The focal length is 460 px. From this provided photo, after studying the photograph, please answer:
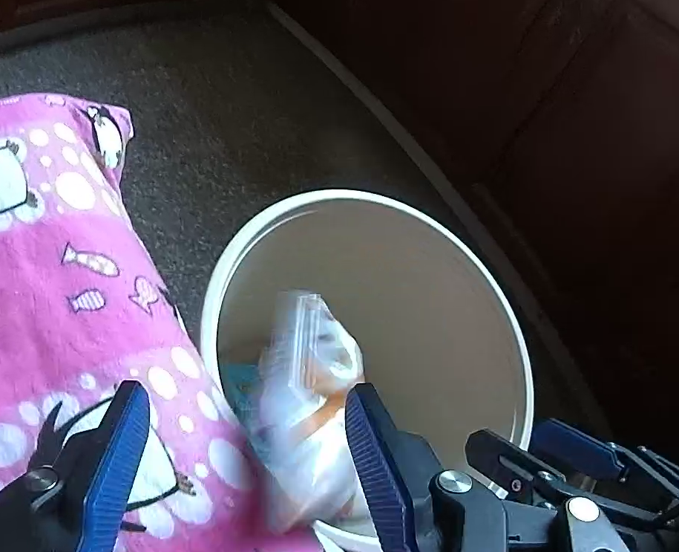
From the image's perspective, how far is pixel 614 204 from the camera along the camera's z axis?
2.561 ft

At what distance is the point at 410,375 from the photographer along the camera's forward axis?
48.0 cm

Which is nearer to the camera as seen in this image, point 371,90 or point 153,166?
point 153,166

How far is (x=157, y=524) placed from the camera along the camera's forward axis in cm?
12.8

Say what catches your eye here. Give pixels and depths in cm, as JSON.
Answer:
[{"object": "grey floor", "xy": [238, 97], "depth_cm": 105.7}, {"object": "white bin", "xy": [513, 335], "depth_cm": 37.4}]

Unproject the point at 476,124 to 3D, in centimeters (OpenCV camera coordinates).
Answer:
(31.8, -33.3, 95.9)

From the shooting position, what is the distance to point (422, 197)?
1.109m

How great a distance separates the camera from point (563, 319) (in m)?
0.972

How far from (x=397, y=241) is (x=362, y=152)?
0.761 metres

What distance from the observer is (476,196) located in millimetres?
1046

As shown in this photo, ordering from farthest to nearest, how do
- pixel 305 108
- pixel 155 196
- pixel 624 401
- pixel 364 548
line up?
pixel 305 108 > pixel 624 401 > pixel 155 196 > pixel 364 548

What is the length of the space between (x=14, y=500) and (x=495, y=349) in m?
0.384

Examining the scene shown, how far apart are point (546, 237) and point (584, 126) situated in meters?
0.261

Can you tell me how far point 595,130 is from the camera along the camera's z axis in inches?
29.53

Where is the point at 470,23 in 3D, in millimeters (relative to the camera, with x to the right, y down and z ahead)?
(306, -531, 850)

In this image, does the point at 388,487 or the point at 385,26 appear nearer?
the point at 388,487

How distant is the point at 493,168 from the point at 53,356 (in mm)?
988

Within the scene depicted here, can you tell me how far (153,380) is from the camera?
155mm
